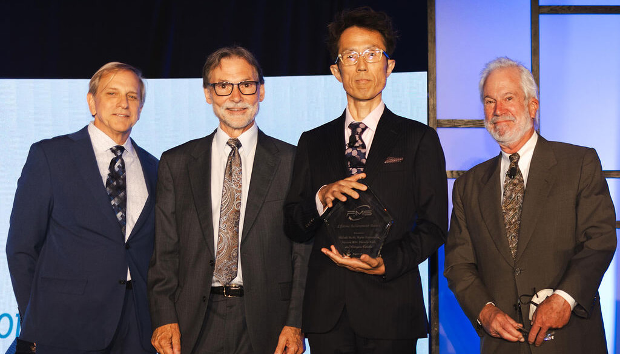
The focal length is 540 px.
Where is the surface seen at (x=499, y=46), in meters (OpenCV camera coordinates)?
(1.52, -1.04, 4.33)

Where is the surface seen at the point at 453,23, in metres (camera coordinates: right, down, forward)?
(1.14, -1.22, 4.32)

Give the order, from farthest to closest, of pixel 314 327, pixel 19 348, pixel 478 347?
pixel 478 347 > pixel 19 348 > pixel 314 327

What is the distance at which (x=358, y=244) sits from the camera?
2145 mm

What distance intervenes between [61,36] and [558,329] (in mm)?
4084

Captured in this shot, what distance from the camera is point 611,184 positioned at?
4297mm

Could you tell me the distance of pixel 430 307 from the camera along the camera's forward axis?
4.11 m

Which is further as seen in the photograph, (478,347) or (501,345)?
(478,347)

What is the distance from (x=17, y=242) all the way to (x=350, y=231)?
1703 millimetres

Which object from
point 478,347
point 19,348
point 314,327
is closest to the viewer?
point 314,327

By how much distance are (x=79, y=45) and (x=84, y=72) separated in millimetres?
214

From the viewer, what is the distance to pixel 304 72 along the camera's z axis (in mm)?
4277

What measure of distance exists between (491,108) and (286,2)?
2251 millimetres

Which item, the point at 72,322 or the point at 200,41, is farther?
the point at 200,41

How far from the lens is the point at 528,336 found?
7.34 ft

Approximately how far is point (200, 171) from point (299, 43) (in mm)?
1967

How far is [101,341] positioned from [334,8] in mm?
2914

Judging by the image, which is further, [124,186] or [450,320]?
[450,320]

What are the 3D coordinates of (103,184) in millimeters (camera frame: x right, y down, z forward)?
(-1045, 40, 2752)

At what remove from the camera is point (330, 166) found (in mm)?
2375

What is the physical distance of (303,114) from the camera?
4.34 metres

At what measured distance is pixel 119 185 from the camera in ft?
9.18

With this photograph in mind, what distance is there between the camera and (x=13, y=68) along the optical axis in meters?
4.40
